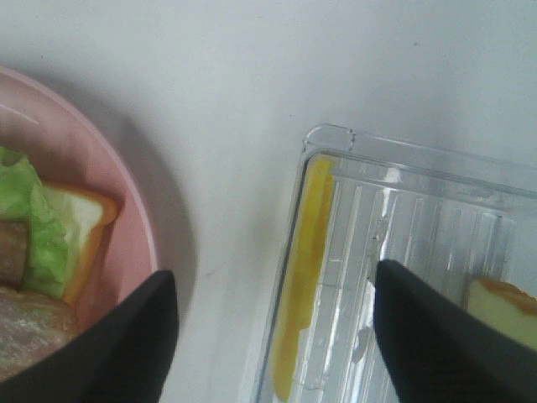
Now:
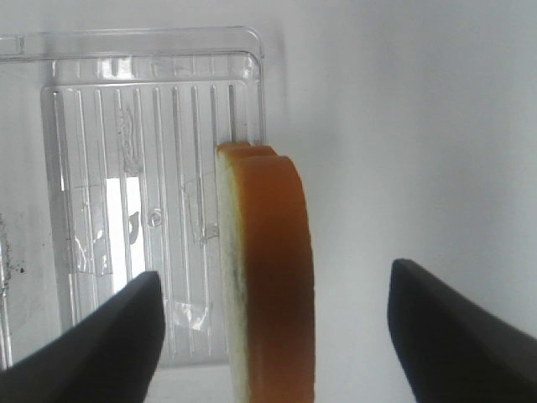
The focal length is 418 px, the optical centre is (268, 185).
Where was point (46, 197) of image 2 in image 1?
[275, 285]
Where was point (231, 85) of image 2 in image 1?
[499, 215]
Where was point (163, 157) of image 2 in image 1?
hidden
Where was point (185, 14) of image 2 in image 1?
[469, 133]
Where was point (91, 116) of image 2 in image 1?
[345, 211]
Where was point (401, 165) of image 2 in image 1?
out of view
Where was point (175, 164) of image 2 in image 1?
hidden
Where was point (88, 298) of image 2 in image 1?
out of view
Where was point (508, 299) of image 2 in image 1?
out of view
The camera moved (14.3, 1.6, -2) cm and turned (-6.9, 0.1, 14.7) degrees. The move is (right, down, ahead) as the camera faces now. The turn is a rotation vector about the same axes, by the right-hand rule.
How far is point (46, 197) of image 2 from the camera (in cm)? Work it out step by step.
Same point in image 1: (275, 285)
Lens distortion: small
Without the rotation = (275, 285) rotated by (6.9, -0.1, -14.7) degrees = (292, 229)
Shift in x = 292 - 46 = 246 px
Pixels from centre = 292 - 268 = 24 px
Depth = (focal length * move right - pixels from centre * move ahead) / shift = (418 * 14.3 - 24 * (-2)) / 246 = (5977.4 - (-48)) / 246 = 6025.4 / 246 = 24.5 cm
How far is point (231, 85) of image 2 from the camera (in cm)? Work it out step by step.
Same point in image 1: (499, 215)
Lens distortion: small
Without the rotation = (499, 215) rotated by (6.9, -0.1, -14.7) degrees = (493, 105)
Shift in x = 493 - 231 = 262 px
Pixels from centre = 493 - 268 = 225 px
Depth = (focal length * move right - pixels from centre * move ahead) / shift = (418 * 14.3 - 225 * (-2)) / 262 = (5977.4 - (-450)) / 262 = 6427.4 / 262 = 24.5 cm
